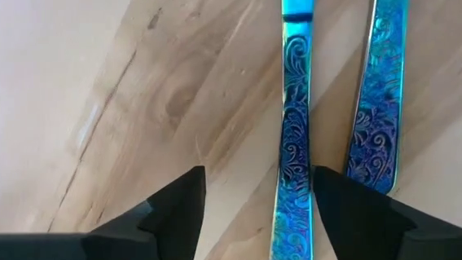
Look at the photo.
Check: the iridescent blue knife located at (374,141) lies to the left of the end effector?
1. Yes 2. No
2
